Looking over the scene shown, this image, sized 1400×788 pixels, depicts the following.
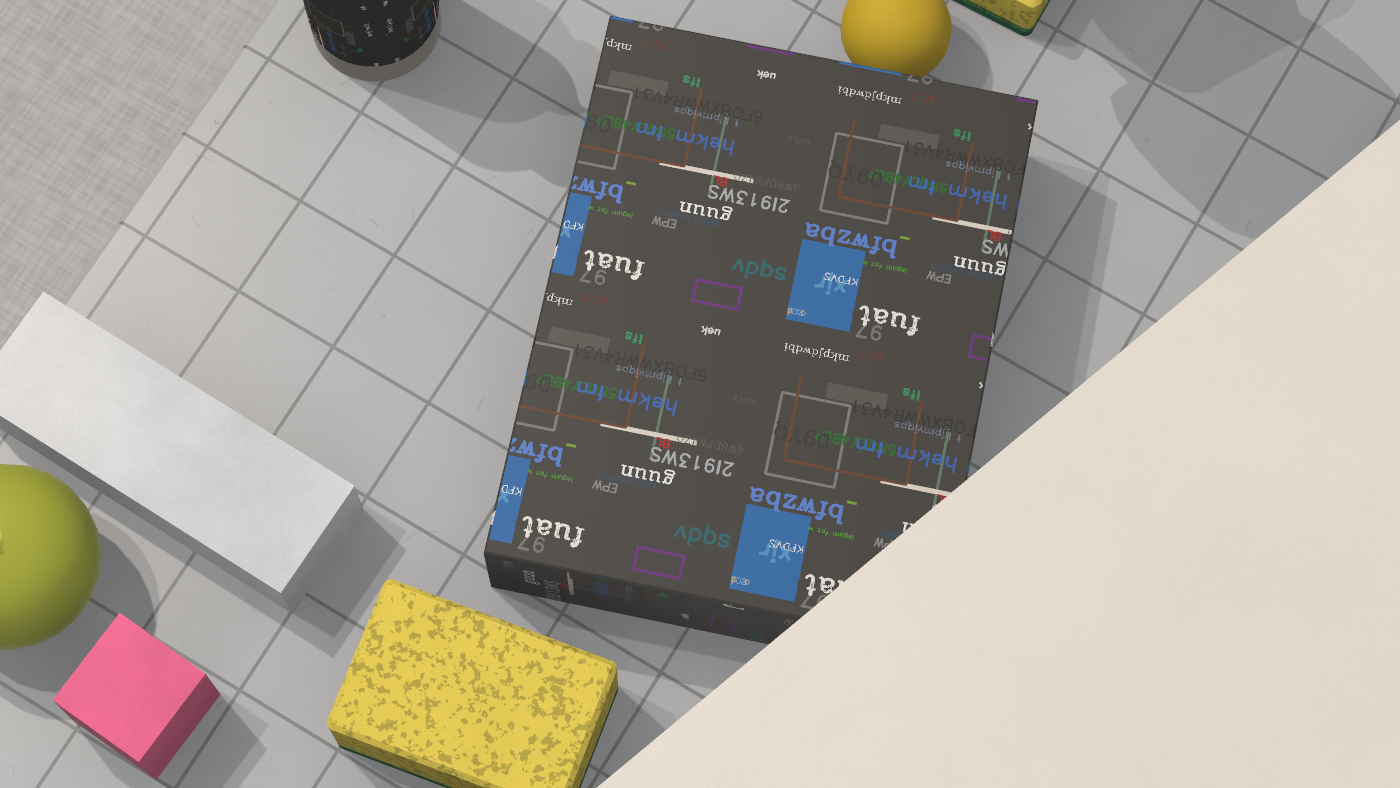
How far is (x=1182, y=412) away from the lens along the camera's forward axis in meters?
0.50

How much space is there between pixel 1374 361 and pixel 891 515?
572 mm

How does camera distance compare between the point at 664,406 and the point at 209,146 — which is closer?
the point at 664,406

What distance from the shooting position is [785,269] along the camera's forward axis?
109.9cm

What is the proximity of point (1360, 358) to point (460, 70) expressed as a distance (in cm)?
71.4

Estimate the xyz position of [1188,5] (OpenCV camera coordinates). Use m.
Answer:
(0.193, -0.154, 1.191)

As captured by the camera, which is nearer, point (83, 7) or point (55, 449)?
point (55, 449)

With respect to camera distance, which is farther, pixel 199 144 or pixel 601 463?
pixel 199 144

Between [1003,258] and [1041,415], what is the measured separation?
0.07 meters

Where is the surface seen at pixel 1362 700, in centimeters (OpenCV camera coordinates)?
(10.8, 5.0, 48.9)

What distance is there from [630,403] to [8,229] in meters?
0.89

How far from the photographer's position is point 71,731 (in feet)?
3.61

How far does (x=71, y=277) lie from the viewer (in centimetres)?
186.1

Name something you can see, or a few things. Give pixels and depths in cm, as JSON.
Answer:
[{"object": "block", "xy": [171, 453], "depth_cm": 109.8}]

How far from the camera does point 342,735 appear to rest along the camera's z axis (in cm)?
106.7

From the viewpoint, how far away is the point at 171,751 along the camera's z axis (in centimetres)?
109.2

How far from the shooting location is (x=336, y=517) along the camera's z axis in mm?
1097

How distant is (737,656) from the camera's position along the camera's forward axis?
111.3cm
